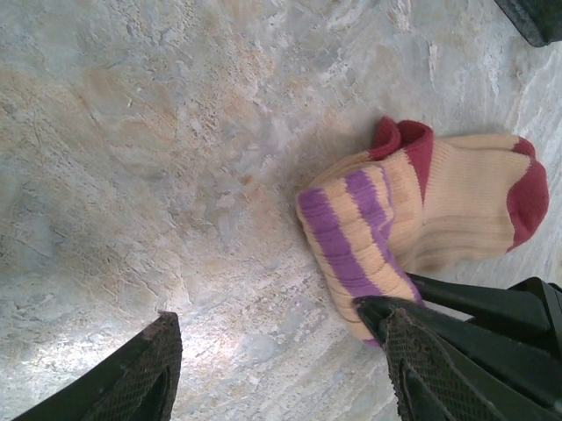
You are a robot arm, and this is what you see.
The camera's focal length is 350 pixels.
How far is point <43, 270> from me, looking through this camera? In inches, please. A rough figure will do. Tell me briefly.

From the viewpoint of this photo, point <43, 270> is 4 inches away.

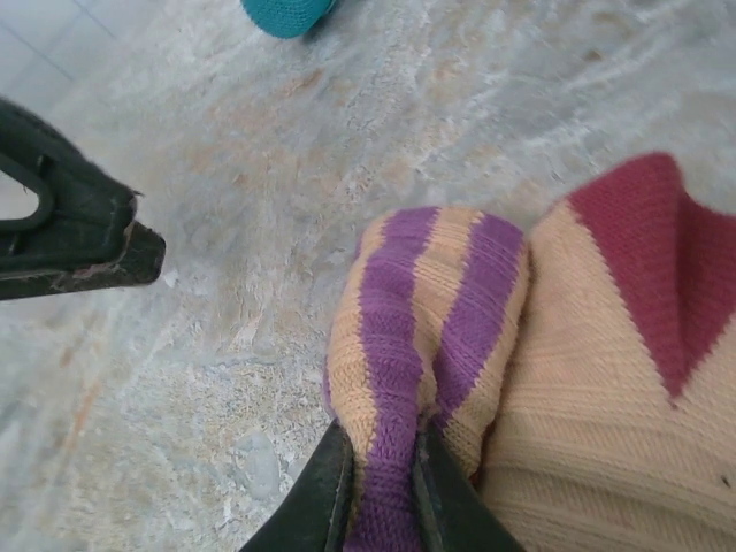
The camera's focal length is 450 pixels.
How far is point <289, 258> from me, looking through this camera? In inches, please. A rough figure will do. Tell me briefly.

From the viewpoint of this photo, point <289, 258> is 7 inches away.

